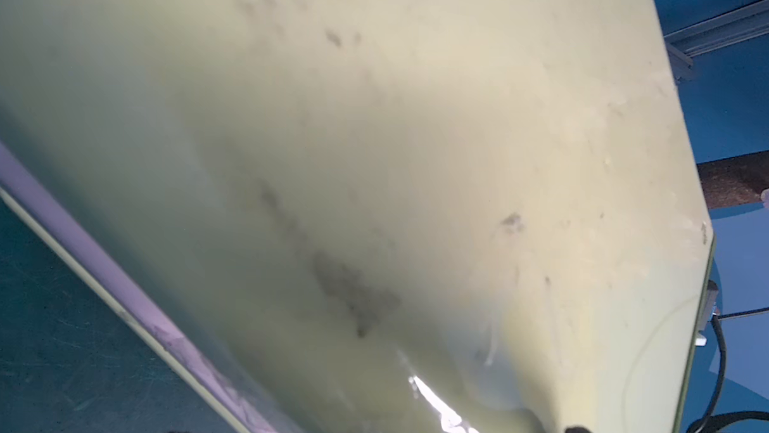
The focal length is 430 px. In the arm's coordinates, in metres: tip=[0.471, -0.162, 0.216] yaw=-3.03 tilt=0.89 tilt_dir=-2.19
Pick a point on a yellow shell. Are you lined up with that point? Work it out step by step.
Yellow shell: pixel (339, 110)
Spot straight below the gripper: (383, 415)
Error right in the picture ≈ -0.032 m
Error up in the picture ≈ 0.052 m
Picture right, in the arm's axes = (cos(yaw), sin(yaw)) = (cos(-3.03), sin(-3.03)) = (-0.994, -0.111)
Picture up, in the arm's axes = (-sin(yaw), cos(yaw)) = (0.111, -0.994)
Move = error right × picture right + error up × picture up = -0.032 × (-0.994, -0.111) + 0.052 × (0.111, -0.994) = (0.038, -0.048) m
Goal = tip + move = (0.471, -0.162) + (0.038, -0.048) = (0.509, -0.210) m
Length of the move = √(0.038² + (-0.048)²) = 0.061 m
Lined up (within 0.02 m)? 0.061 ≥ 0.02, so no
